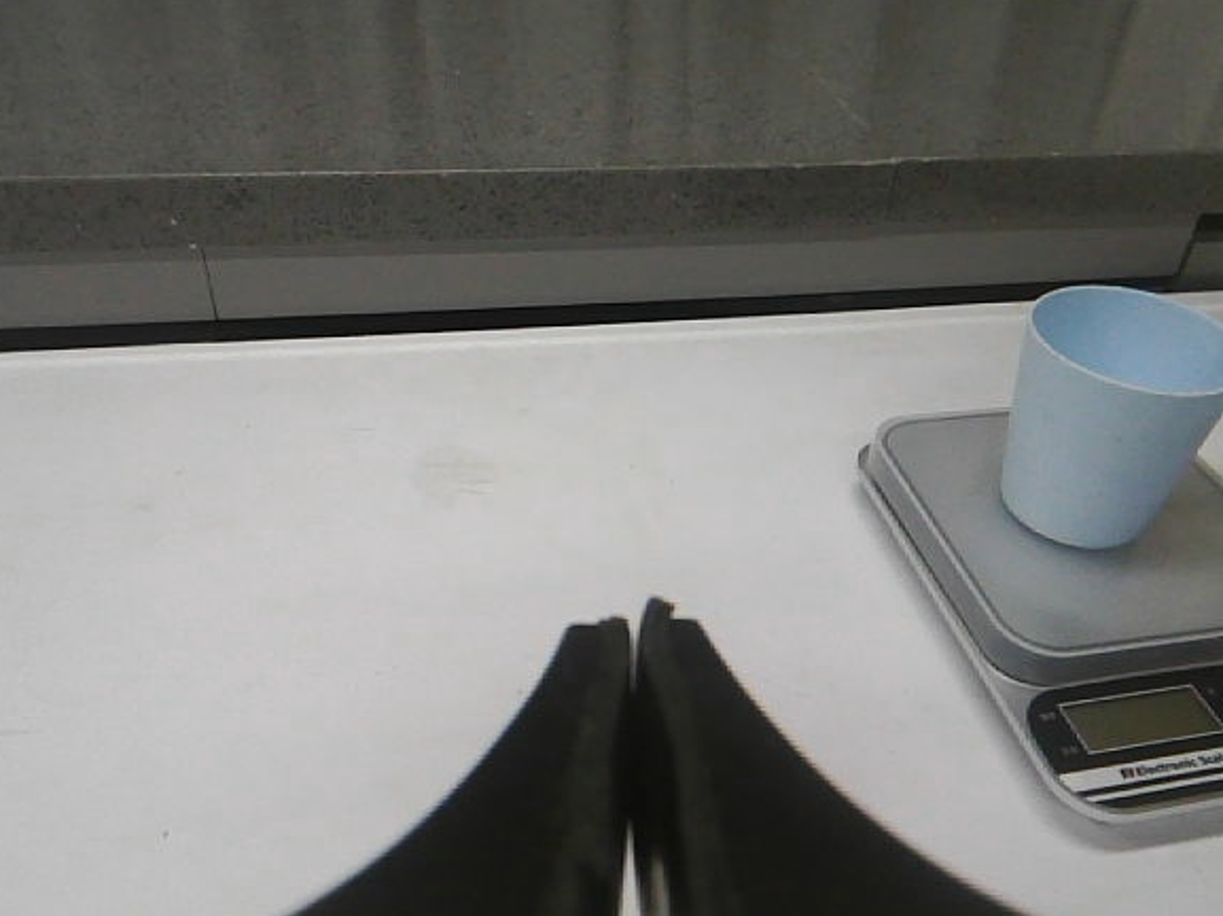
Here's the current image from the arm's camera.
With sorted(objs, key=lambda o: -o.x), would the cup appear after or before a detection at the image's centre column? Before
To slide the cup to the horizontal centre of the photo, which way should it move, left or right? Left
